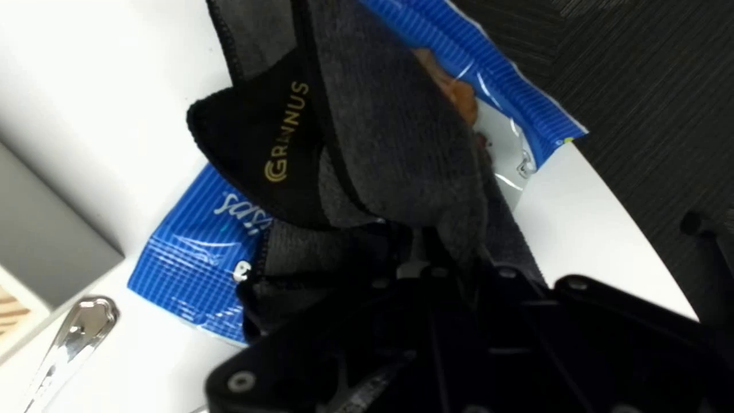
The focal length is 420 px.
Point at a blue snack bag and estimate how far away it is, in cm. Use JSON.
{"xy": [211, 258], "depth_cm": 18.4}
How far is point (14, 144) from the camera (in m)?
0.18
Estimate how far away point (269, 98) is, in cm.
14.8
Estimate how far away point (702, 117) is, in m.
1.11
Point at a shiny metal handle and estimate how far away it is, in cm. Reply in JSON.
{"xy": [86, 320], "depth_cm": 19.8}
